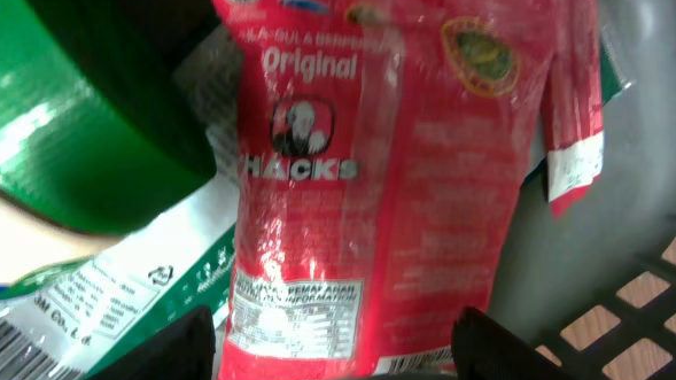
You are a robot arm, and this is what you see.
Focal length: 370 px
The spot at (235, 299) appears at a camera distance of 120 millimetres.
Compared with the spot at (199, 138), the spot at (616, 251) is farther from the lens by 96 millimetres.
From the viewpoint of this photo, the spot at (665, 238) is 194 millimetres away.
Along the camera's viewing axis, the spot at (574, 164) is 166 millimetres out.
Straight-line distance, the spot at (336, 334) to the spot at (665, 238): 185 millimetres.
